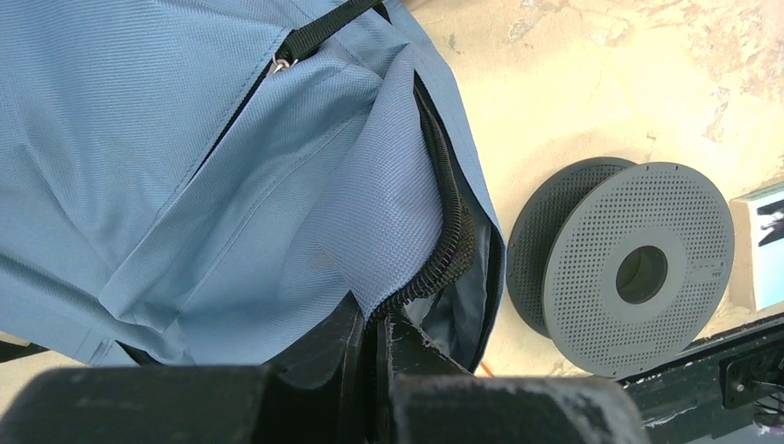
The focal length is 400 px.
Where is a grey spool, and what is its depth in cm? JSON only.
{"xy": [627, 314], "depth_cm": 35.7}
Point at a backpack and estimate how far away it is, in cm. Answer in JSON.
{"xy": [243, 180], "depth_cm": 26.5}
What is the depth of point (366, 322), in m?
0.104
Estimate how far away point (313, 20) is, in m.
0.243
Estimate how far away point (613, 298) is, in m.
0.350
